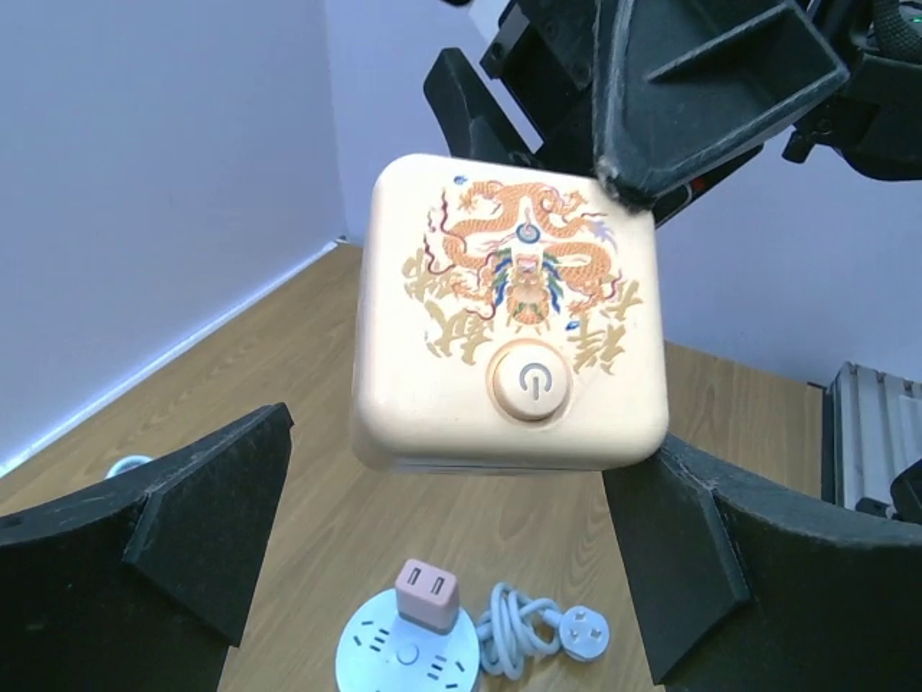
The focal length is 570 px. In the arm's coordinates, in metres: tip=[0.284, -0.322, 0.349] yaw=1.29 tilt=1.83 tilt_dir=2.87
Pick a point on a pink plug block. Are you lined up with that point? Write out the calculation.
Pink plug block: pixel (427, 590)
Spot straight below the gripper: below the picture
Error right in the picture ≈ -0.014 m
Error up in the picture ≈ 0.102 m
Picture right, in the arm's axes = (cos(yaw), sin(yaw)) = (cos(1.29), sin(1.29)) = (0.277, 0.961)
Picture up, in the arm's axes = (-sin(yaw), cos(yaw)) = (-0.961, 0.277)
Move = error right × picture right + error up × picture up = -0.014 × (0.277, 0.961) + 0.102 × (-0.961, 0.277) = (-0.102, 0.015) m
Goal = tip + move = (0.284, -0.322) + (-0.102, 0.015) = (0.182, -0.307) m
Distance to move = √((-0.102)² + 0.015²) = 0.103 m
Lined up (within 0.02 m)? 0.103 ≥ 0.02, so no
